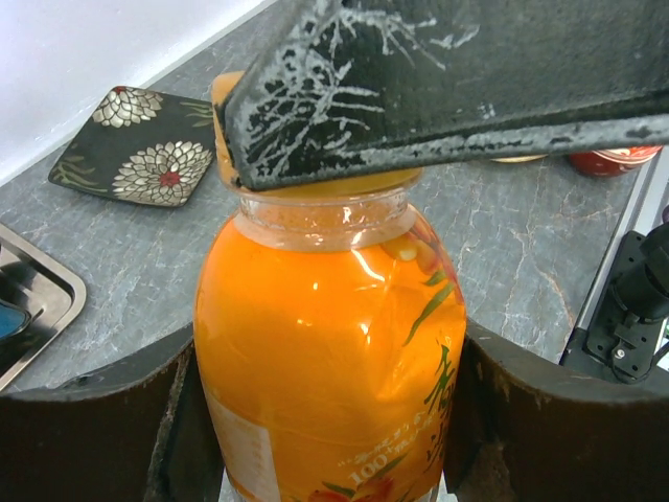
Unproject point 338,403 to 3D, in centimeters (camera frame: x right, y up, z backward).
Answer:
(0.0, -2.7, -7.3)

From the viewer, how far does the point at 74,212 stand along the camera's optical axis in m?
0.52

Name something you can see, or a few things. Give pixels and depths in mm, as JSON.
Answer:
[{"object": "black floral plate", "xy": [147, 157], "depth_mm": 563}]

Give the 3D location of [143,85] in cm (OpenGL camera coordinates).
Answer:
(-31.6, 26.8, -65.2)

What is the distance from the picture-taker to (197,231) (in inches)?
20.44

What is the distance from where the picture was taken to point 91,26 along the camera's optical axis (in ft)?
1.84

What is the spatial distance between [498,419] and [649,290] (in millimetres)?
514

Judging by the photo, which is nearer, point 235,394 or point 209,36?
point 235,394

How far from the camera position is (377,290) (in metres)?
0.08

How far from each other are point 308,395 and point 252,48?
75.6 centimetres

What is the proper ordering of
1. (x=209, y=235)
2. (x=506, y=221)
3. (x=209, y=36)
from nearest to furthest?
(x=209, y=235) < (x=506, y=221) < (x=209, y=36)

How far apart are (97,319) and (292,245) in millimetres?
466

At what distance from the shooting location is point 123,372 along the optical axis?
0.08m

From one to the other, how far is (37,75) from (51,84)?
0.82 inches

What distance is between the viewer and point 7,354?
1.400 ft

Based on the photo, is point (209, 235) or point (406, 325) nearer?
point (406, 325)

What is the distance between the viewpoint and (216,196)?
1.798 feet

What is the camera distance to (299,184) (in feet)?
0.21
